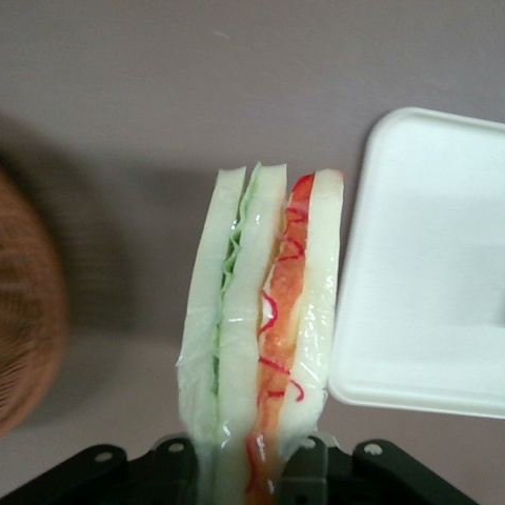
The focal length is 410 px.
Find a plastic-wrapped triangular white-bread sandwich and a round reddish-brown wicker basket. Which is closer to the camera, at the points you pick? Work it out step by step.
Plastic-wrapped triangular white-bread sandwich: at (253, 363), depth: about 12.0 cm
Round reddish-brown wicker basket: at (18, 323), depth: about 33.5 cm
Comparison: 12.0 < 33.5
Closer to the camera: plastic-wrapped triangular white-bread sandwich
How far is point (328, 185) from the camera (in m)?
0.16
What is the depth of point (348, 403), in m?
0.39
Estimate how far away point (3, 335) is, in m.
0.34
